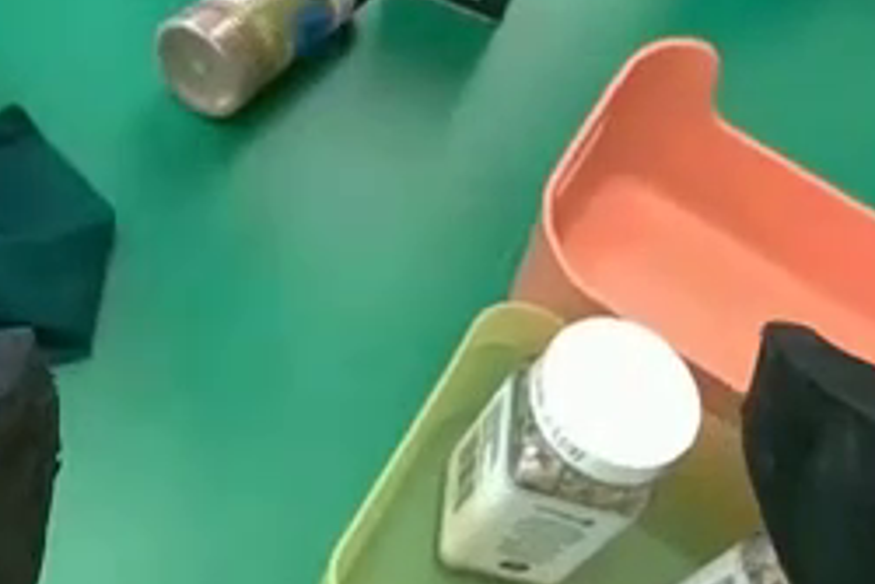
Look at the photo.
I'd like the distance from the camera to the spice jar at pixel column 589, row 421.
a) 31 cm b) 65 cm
a

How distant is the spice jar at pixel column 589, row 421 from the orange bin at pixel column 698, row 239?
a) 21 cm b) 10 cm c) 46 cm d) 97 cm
a

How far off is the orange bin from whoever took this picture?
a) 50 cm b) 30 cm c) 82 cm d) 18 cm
a

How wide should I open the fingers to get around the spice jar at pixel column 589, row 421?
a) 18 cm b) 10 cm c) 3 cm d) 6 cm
d

